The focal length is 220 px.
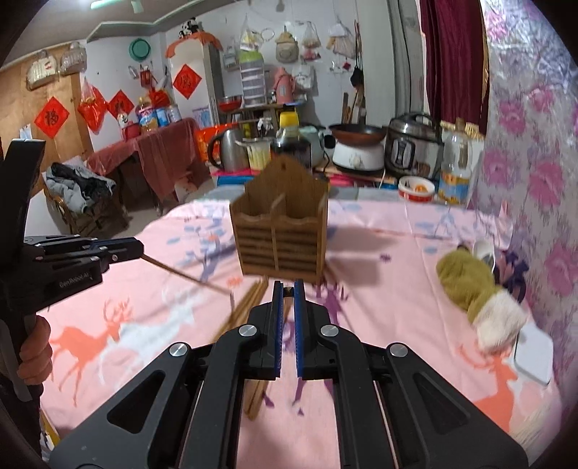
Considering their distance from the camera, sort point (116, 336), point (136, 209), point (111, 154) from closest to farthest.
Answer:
point (116, 336), point (111, 154), point (136, 209)

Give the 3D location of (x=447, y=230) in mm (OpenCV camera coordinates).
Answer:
(392, -1, 450)

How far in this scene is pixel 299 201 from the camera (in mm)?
362

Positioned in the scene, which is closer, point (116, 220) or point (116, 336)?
point (116, 336)

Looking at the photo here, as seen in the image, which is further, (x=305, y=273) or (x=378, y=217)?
(x=378, y=217)

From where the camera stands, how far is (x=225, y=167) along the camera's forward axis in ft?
3.561

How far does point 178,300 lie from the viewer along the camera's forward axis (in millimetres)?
332

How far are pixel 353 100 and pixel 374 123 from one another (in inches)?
13.77

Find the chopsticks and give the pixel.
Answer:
(252, 303)

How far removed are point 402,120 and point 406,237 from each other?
2.053ft

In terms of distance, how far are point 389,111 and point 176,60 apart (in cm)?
240.8

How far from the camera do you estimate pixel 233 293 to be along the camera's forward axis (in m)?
0.349

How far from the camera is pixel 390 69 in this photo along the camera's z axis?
5.016 feet

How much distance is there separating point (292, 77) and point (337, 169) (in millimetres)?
1471

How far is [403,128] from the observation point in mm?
752

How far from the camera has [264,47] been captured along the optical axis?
5.888 feet

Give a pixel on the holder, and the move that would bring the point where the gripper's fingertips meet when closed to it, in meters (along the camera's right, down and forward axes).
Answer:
(280, 235), offset (-0.015, -0.030, 0.205)

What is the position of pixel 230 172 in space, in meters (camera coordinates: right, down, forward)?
(-0.303, -0.296, 1.083)

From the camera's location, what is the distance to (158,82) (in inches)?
82.14
